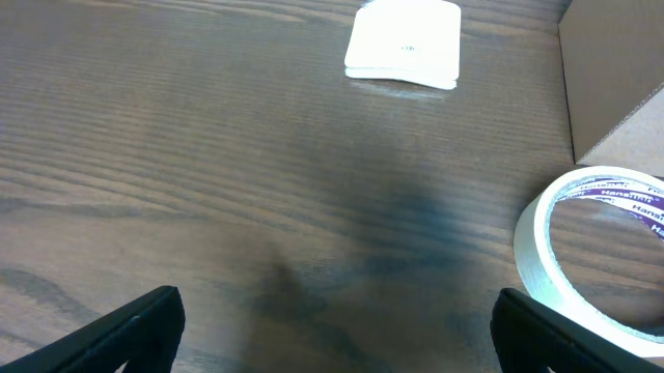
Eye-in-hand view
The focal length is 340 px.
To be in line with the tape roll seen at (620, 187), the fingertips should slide 15.3 centimetres to the right.
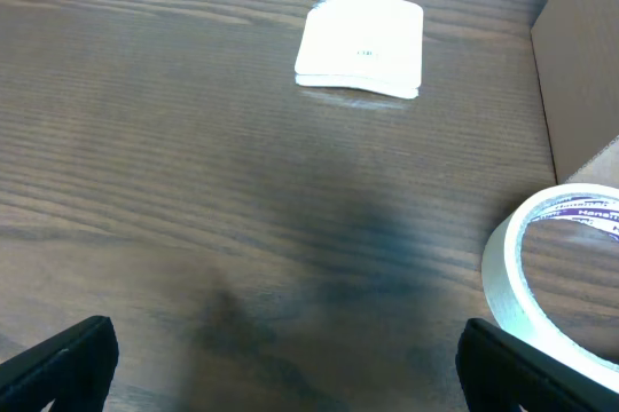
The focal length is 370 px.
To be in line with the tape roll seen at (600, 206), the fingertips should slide 15.4 centimetres to the right.
